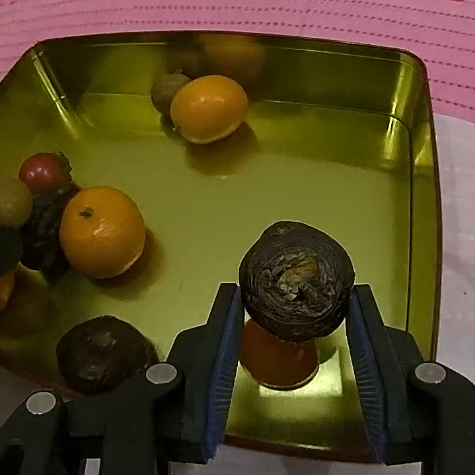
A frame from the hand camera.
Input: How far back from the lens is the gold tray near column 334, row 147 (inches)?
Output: Around 8.5 inches
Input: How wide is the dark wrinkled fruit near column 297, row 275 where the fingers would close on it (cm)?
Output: Around 3.4 centimeters
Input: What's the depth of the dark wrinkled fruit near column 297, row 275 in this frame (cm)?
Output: Around 11.1 centimeters
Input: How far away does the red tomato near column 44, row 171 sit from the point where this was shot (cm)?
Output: Around 18.2 centimeters
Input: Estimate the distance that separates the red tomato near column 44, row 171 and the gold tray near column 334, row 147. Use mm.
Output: Around 154 millimeters
